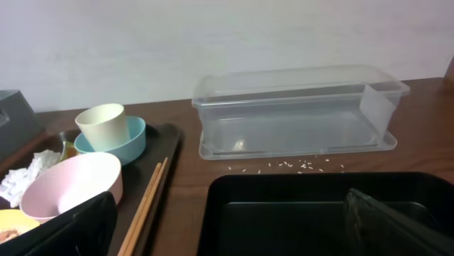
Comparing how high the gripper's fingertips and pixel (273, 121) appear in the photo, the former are lower.
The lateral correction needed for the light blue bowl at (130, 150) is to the left.
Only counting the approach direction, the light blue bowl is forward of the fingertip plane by 26 cm.
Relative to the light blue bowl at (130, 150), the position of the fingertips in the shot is lower.
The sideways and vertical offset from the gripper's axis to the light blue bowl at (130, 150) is 16 cm left and 12 cm down.
